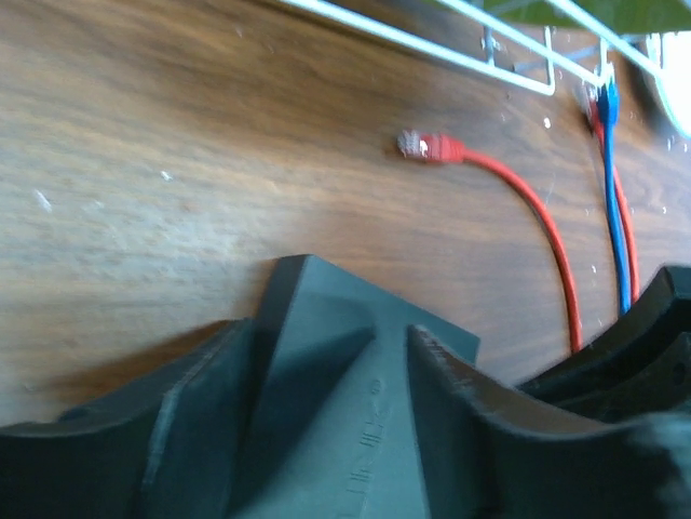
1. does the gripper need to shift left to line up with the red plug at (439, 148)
No
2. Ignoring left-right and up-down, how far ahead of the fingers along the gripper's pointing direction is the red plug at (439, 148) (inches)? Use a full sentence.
Depth-wise, along the approach, the red plug at (439, 148) lies in front of the fingers by 4.3 in.
